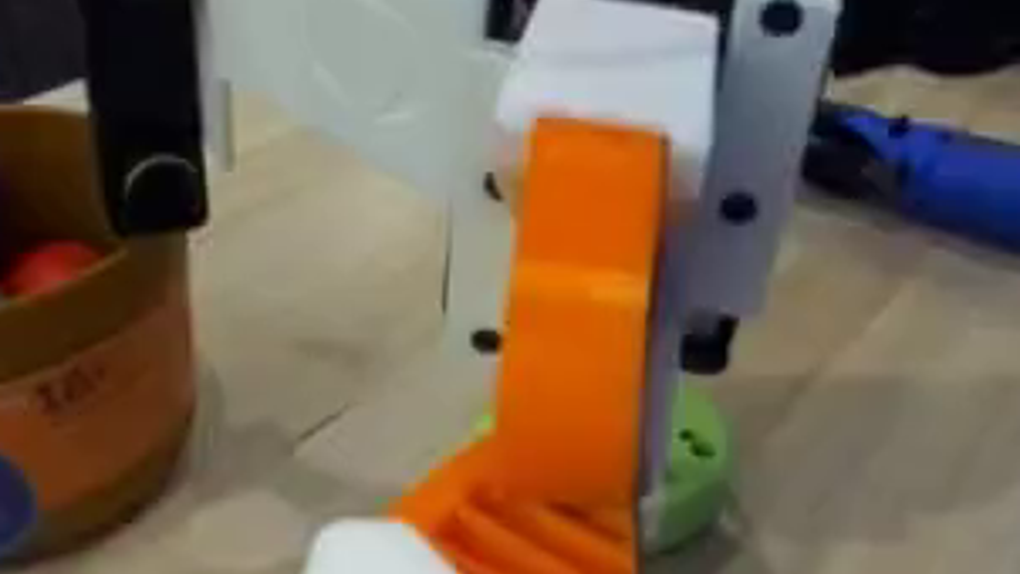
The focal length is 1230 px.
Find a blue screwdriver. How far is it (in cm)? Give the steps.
Pixel: (1008, 194)
Endpoints: (982, 240), (1007, 142)
Apparent span = √((1007 − 982)² + (240 − 142)²) = 101 px
Physical span ≈ 4.6 cm
Depth = focal length × physical span / apparent span = 1230 × 4.6 / 101 = 56.0 cm
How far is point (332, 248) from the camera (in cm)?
55.3
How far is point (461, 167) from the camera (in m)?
0.263
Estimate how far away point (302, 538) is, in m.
0.405
